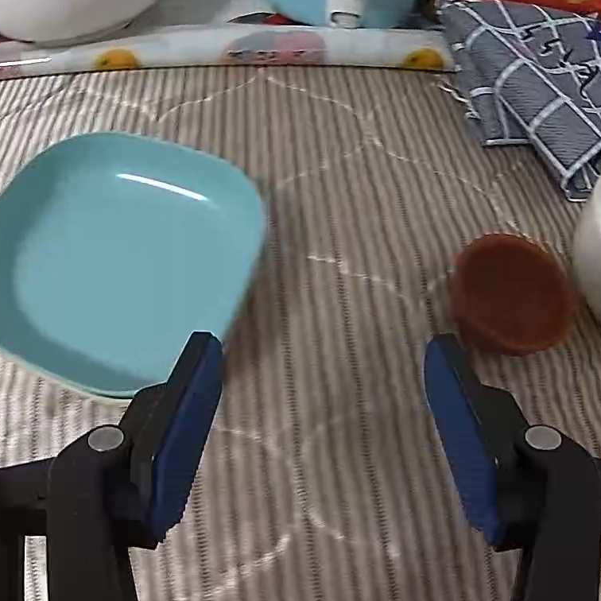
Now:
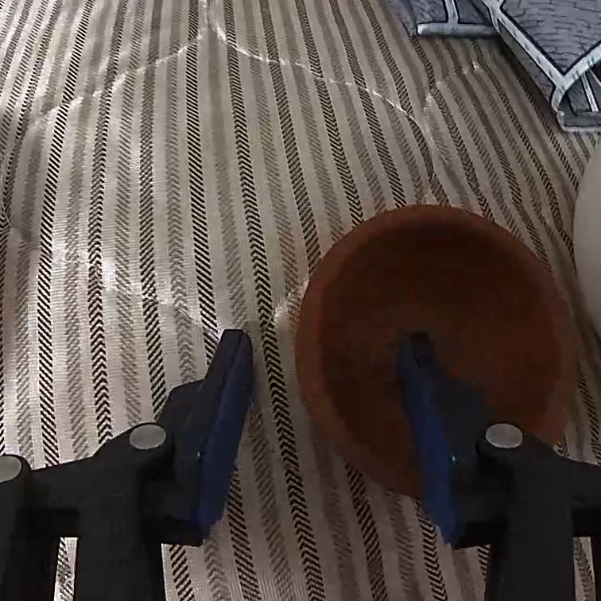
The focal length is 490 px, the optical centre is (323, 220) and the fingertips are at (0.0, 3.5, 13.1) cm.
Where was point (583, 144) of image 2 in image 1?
[577, 208]
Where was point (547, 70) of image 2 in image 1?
[558, 167]
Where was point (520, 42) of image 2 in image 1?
[544, 152]
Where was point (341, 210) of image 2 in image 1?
[455, 242]
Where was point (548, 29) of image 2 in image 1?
[560, 145]
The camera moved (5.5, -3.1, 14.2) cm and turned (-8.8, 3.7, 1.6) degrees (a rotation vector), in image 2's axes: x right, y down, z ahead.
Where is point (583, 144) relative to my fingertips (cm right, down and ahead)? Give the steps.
Match in image 1: (577, 208)
Lens distortion: too large to triangulate
Estimated depth ≈ 19.2 cm
Right of the camera ≈ 11.5 cm
Down from the camera ≈ -3.4 cm
Offset = (right, down, depth) − fingertips = (11.5, -3.4, 19.2) − (0.0, 3.5, 13.1) = (11.5, -6.9, 6.1) cm
If I closed now, would that point be between the fingertips? no
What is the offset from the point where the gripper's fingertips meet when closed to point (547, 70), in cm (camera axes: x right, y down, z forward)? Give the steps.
Match in image 1: (558, 167)
Lens distortion: too large to triangulate
Estimated depth ≈ 15.6 cm
Right of the camera ≈ 8.0 cm
Down from the camera ≈ -5.4 cm
Offset = (right, down, depth) − fingertips = (8.0, -5.4, 15.6) − (0.0, 3.5, 13.1) = (8.0, -8.9, 2.5) cm
If I closed now, would that point be between the fingertips? no
